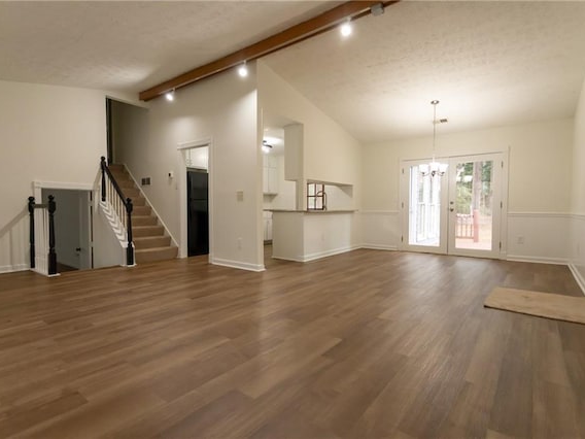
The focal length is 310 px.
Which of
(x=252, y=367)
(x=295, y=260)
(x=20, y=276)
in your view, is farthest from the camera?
(x=295, y=260)

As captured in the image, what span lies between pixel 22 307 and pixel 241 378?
2.65 m

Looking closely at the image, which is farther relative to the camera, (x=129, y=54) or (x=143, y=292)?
(x=129, y=54)

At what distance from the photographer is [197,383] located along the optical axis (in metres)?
1.70

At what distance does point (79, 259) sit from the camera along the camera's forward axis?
6.45 meters

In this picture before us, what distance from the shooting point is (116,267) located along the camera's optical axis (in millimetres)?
5102

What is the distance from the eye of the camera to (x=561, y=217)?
5.79m

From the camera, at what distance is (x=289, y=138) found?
5.96 meters

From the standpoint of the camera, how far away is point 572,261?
17.1ft

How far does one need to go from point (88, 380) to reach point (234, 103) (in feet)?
14.3

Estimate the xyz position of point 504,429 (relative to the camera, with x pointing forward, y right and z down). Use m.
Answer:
(1.39, 0.92, 0.91)

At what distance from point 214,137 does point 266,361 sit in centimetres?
430

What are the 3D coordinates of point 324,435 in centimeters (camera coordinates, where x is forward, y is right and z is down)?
(132, 13, 91)

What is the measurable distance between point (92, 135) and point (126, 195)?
4.52ft

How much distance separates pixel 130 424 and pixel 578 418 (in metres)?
2.03

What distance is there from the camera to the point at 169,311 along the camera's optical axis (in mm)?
2921

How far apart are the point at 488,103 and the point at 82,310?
258 inches

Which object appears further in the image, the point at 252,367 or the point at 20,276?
the point at 20,276

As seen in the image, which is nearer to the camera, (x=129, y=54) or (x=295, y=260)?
(x=129, y=54)

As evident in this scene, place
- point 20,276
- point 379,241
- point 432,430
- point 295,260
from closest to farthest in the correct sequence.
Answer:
point 432,430 < point 20,276 < point 295,260 < point 379,241

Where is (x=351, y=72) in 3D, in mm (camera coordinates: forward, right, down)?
(4881, 913, -2279)

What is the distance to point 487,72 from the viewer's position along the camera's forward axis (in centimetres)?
455

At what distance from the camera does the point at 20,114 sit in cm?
486
